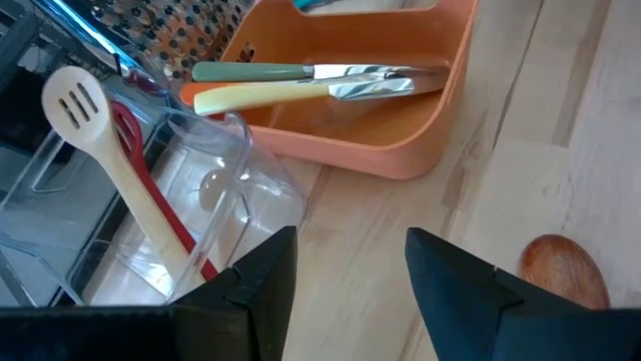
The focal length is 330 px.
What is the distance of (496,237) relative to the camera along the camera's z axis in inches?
8.58

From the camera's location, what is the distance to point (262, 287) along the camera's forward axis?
0.07 m

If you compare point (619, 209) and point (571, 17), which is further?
point (571, 17)

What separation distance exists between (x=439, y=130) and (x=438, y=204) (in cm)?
6.2

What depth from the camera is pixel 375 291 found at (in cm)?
23.7

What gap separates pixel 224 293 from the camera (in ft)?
0.21

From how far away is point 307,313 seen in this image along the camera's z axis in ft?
0.83

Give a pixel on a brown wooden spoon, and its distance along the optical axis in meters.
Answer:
(564, 269), 0.188 meters

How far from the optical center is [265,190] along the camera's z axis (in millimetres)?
315

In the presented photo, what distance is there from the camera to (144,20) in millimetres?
255

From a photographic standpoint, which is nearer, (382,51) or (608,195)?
(608,195)

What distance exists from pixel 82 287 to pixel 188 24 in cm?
31.5

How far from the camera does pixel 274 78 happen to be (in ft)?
0.92

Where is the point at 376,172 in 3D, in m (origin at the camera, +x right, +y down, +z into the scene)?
(0.039, -0.008, 0.238)

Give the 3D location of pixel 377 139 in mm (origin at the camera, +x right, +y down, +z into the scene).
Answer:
(47, -38, 283)

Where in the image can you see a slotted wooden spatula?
(91, 130)

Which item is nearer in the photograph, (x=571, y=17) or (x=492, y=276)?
(x=492, y=276)

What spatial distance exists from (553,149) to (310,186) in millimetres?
188

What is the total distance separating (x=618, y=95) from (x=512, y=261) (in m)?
0.14
